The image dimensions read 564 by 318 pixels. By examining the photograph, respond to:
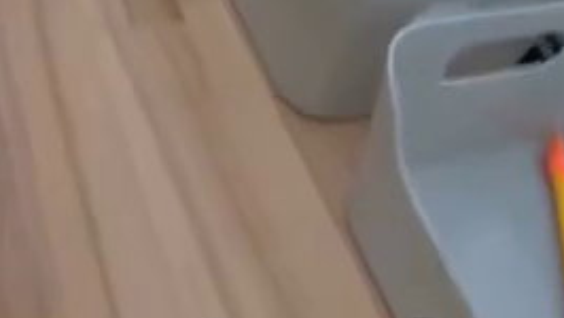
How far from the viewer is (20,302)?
0.235 m

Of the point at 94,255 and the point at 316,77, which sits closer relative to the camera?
the point at 94,255

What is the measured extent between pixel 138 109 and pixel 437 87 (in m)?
0.125

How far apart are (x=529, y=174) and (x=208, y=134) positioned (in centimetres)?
14.4

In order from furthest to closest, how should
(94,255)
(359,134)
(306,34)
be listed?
(359,134), (306,34), (94,255)

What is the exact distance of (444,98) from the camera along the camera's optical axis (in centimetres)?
27.0

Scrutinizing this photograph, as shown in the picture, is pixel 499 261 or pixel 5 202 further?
pixel 499 261

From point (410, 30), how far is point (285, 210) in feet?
0.291

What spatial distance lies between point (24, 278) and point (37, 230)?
0.068ft

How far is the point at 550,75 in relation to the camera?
0.943 feet

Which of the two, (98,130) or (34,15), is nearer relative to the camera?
(98,130)

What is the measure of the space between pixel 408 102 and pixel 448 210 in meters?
0.056

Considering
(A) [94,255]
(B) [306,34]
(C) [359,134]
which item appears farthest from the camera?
(C) [359,134]

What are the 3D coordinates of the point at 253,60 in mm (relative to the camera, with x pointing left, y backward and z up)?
(14, -329, 46)

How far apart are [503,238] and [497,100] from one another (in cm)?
5.7

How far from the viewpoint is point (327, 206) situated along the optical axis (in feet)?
0.934

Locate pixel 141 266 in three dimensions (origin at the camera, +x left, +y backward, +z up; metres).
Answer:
(0.053, -0.252, -0.040)

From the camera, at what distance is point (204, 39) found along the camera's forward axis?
33.2 centimetres

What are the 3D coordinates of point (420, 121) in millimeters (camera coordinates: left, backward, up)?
(-55, -276, 14)

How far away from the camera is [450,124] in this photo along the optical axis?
287mm

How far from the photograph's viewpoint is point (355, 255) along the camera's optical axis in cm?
27.2

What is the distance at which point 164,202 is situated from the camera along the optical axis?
0.272 m

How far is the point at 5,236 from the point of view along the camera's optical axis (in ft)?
0.818
